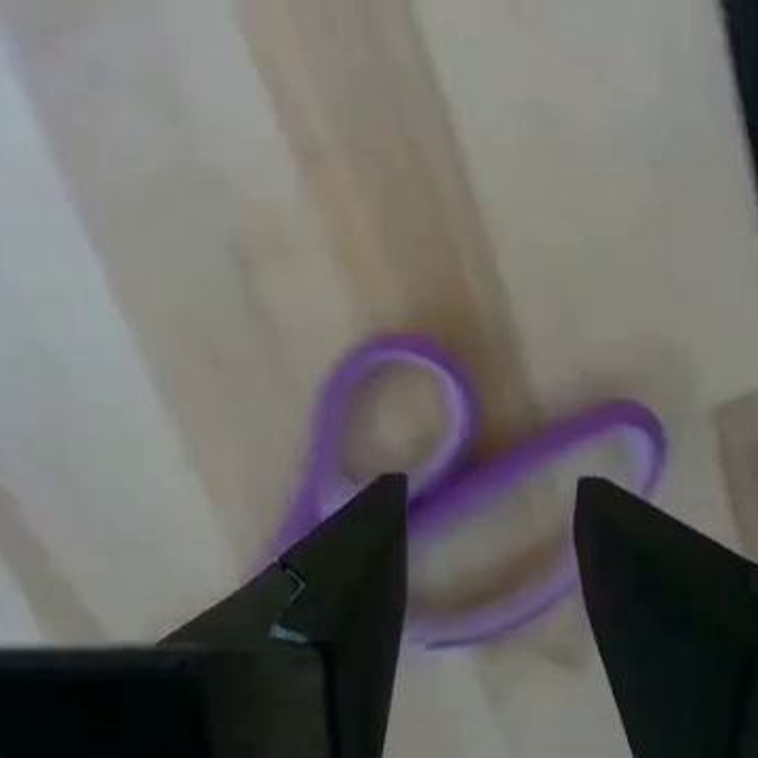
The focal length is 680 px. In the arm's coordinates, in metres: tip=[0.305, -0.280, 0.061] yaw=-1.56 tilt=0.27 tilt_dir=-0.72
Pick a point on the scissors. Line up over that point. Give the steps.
Scissors: at (451, 487)
Spot straight below the gripper: (425, 421)
Error right in the image ≈ 0.005 m
Error up in the image ≈ -0.015 m
Image right, in the arm's axes = (cos(yaw), sin(yaw)) = (cos(-1.56), sin(-1.56)) = (0.011, -1.000)
Image up, in the arm's axes = (-sin(yaw), cos(yaw)) = (1.000, 0.011)
Move = error right × image right + error up × image up = 0.005 × (0.011, -1.000) + (-0.015) × (1.000, 0.011) = (-0.015, -0.005) m
New position = tip + move = (0.305, -0.280) + (-0.015, -0.005) = (0.290, -0.285) m
Length of the move = √((-0.015)² + (-0.005)²) = 0.016 m
Already lined up (within 0.02 m)? 0.016 < 0.02, so yes
